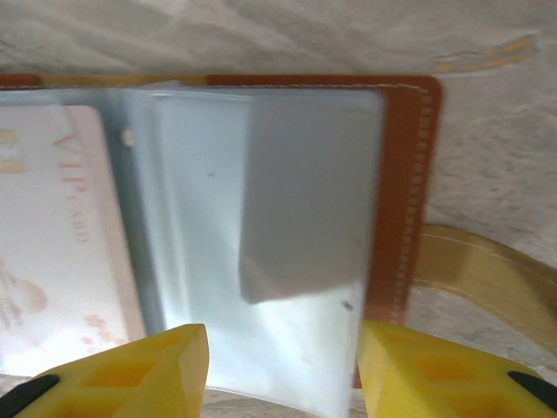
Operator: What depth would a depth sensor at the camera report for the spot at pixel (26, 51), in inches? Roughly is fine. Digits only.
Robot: 3
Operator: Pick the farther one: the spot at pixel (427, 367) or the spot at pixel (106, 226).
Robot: spot at pixel (106, 226)
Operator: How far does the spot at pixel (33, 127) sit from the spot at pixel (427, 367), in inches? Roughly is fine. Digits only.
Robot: 4
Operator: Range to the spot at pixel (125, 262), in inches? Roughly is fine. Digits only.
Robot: 4
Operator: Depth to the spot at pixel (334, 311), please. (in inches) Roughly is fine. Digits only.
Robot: 4
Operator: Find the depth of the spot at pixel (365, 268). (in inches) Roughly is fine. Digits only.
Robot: 4
